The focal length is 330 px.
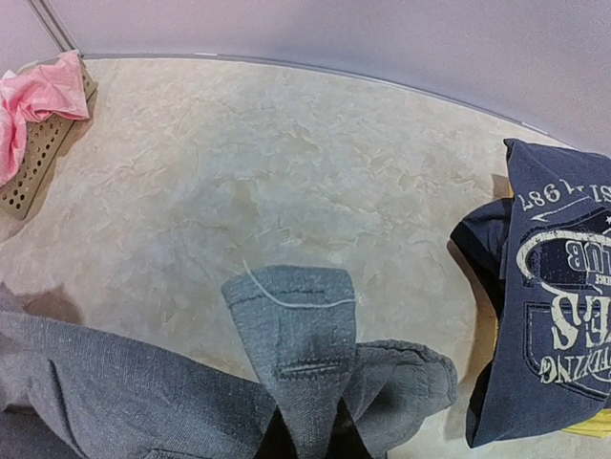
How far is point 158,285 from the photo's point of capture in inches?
12.20

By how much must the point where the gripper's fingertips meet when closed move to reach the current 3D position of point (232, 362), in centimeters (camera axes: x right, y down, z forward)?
(-6.9, 6.9, 18.1)

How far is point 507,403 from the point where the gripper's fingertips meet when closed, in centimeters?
15.5

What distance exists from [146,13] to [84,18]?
0.605ft

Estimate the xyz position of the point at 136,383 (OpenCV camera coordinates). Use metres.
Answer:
(-0.107, 0.098, 0.170)

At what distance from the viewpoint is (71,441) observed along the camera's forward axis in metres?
0.165

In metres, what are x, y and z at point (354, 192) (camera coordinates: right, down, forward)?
(0.049, -0.037, 0.333)

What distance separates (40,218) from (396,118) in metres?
0.509

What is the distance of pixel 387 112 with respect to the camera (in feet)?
1.228

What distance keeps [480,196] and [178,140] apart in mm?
369

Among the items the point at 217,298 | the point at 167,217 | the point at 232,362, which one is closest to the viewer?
the point at 232,362

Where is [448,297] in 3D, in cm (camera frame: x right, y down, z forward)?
(13.2, 6.5, 28.2)

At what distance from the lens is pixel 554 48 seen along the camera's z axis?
257mm

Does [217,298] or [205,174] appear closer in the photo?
[217,298]

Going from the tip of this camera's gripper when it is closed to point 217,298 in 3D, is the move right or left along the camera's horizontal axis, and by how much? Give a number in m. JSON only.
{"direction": "left", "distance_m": 0.087}

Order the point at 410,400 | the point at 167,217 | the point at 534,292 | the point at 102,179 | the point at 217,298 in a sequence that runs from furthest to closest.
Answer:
the point at 102,179 > the point at 167,217 > the point at 217,298 > the point at 534,292 > the point at 410,400

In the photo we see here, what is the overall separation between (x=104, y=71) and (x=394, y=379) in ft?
2.157

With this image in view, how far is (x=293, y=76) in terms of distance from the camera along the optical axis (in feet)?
1.358

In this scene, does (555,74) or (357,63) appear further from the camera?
(357,63)

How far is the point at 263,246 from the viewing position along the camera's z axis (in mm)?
318

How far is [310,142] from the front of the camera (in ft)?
1.194

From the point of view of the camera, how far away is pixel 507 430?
0.155 m

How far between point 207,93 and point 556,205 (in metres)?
0.433

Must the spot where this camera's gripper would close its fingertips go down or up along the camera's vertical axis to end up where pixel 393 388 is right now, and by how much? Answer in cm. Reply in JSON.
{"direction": "down", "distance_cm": 3.2}

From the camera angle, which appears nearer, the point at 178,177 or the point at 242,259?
the point at 242,259

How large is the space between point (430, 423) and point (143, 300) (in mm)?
301

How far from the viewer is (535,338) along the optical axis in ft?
0.559
